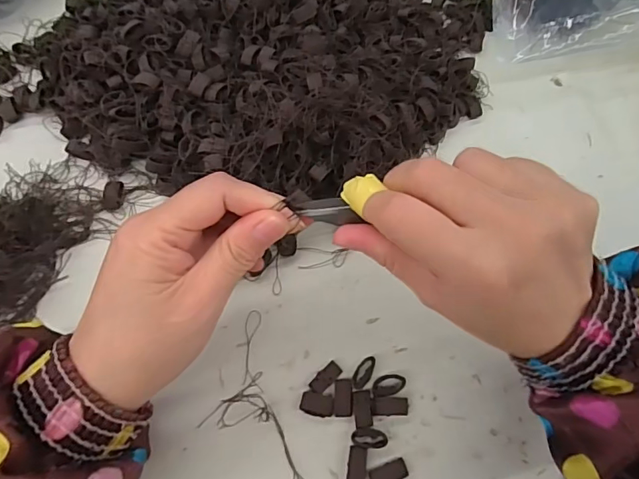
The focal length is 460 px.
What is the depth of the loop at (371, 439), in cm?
26.3
